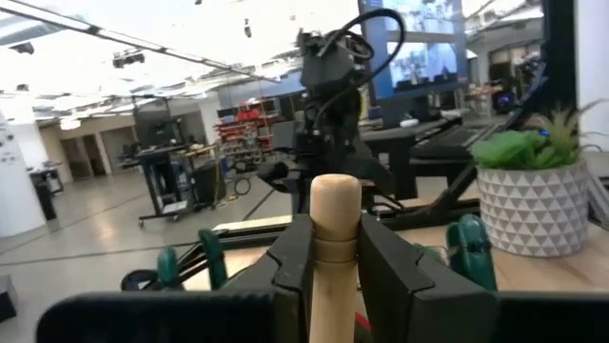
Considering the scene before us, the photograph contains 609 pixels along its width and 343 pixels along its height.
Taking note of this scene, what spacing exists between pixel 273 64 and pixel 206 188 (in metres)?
2.415

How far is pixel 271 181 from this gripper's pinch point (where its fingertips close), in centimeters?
33.9

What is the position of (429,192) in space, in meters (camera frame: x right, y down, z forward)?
(0.350, 0.053, 0.881)

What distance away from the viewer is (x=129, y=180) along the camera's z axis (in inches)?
227.94

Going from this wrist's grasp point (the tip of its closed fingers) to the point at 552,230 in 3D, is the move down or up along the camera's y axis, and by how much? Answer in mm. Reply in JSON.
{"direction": "down", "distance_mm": 54}

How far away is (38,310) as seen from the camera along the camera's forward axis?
2340 mm

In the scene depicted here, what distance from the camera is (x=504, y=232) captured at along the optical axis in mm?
437

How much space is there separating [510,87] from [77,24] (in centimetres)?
563.1

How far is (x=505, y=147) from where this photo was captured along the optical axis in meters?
0.433

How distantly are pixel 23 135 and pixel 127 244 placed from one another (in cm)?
328.4

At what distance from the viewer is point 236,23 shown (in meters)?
4.710

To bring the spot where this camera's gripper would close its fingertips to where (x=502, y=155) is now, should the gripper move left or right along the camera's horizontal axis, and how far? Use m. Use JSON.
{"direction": "right", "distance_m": 0.264}

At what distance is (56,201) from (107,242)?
2770mm

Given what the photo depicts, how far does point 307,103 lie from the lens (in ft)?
1.237

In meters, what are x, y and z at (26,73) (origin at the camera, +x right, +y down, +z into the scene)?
(-4.290, -1.531, 4.661)

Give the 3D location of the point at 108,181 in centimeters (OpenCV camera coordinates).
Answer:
(-369.6, 13.3, 567.4)

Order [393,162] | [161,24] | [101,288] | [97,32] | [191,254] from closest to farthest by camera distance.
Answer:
[191,254] → [393,162] → [101,288] → [97,32] → [161,24]

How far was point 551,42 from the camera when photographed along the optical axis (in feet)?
1.602

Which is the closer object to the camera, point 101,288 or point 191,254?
point 191,254

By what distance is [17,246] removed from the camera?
4158 mm

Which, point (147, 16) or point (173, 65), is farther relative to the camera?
point (173, 65)

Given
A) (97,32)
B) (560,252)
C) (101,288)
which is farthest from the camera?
(97,32)

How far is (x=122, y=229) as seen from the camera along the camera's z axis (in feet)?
13.250

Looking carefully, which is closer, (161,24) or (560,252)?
(560,252)

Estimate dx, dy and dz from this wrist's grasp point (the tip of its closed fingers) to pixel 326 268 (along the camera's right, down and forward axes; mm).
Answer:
(-4, 10, -16)

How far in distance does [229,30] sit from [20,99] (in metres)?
3.578

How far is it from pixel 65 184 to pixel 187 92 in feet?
9.165
